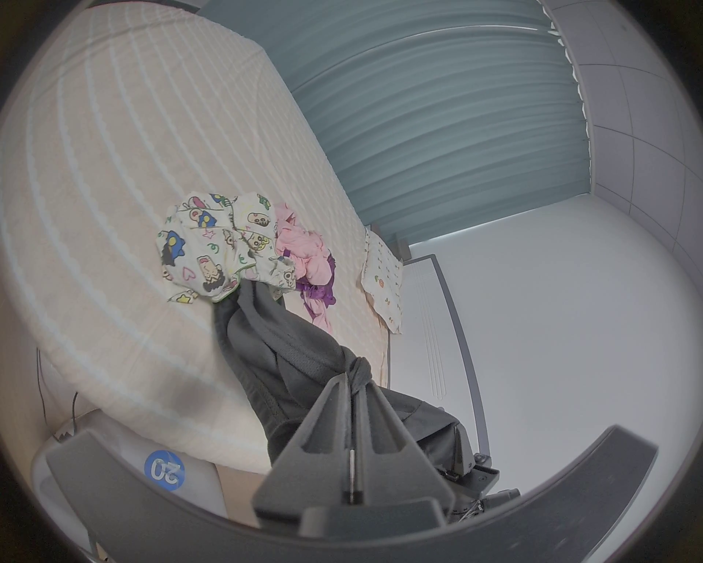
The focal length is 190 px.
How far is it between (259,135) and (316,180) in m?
0.369

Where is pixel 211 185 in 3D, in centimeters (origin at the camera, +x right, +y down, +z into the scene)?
(-30.3, -20.8, 33.1)

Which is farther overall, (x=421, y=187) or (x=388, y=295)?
(x=421, y=187)

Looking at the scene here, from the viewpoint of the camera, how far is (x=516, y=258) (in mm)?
1091

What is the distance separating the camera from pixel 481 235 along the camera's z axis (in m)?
1.456

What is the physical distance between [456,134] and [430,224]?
831 millimetres

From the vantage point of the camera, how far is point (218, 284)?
0.869 feet

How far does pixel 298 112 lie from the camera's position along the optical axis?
89.8 cm

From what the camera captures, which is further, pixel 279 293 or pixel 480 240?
pixel 480 240

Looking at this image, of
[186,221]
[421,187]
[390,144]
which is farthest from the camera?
[421,187]

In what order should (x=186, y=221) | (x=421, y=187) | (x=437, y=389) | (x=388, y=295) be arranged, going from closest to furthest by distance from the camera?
1. (x=186, y=221)
2. (x=437, y=389)
3. (x=388, y=295)
4. (x=421, y=187)

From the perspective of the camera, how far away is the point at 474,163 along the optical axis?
1.254 metres

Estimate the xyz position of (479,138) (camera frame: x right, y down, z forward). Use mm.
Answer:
(1036, -1145, 1111)

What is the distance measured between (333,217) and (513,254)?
51.75 inches

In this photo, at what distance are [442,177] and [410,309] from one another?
45.01 inches

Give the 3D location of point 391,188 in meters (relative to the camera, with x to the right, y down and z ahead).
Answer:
(0.362, -0.808, 1.536)

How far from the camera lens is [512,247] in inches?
46.52

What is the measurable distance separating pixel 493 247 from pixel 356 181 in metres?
1.265

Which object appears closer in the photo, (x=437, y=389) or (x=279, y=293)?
(x=279, y=293)

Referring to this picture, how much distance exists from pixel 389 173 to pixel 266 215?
4.595 ft

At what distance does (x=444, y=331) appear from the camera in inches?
38.81

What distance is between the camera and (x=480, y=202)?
57.31 inches

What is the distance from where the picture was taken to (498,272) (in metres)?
1.096
